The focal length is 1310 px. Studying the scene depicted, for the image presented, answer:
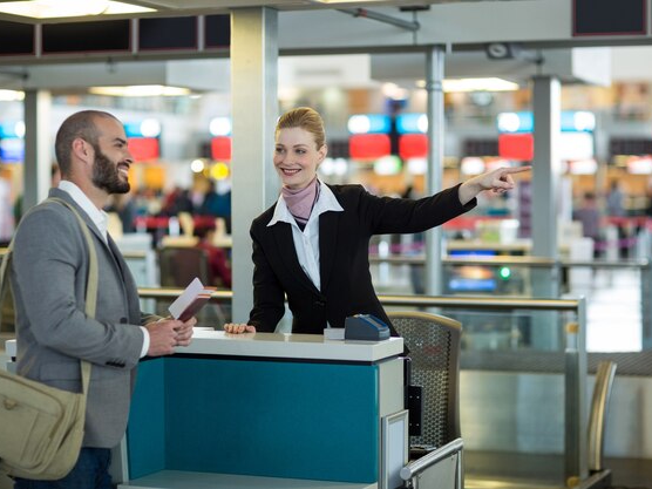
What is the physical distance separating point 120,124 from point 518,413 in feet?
17.8

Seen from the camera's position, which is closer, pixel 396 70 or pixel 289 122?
pixel 289 122

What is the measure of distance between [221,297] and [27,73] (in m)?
6.11

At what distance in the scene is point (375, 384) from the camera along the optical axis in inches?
157

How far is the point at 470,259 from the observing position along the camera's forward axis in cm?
1242

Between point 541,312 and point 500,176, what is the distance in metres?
3.55

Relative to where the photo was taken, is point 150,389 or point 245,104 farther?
point 245,104

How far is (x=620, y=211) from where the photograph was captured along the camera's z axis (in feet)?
106

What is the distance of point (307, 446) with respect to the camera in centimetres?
413

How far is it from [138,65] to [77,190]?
9618mm

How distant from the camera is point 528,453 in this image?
28.0ft

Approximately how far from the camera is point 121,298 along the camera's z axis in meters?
3.73

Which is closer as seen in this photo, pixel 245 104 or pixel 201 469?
pixel 201 469

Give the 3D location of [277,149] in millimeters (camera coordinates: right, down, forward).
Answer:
(-172, -335, 4623)

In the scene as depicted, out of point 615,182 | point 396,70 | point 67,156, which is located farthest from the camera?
point 615,182

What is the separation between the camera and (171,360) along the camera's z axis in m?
4.32

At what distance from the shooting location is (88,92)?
14.5 metres

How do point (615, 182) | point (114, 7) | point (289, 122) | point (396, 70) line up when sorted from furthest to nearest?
1. point (615, 182)
2. point (396, 70)
3. point (114, 7)
4. point (289, 122)

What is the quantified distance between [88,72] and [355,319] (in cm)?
969

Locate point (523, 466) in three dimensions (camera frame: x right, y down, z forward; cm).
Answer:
(126, 141, 834)

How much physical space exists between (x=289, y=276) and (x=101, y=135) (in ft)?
4.06

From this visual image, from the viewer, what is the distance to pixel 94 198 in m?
3.70

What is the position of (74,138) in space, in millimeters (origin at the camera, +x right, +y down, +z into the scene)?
(-701, -294, 3658)
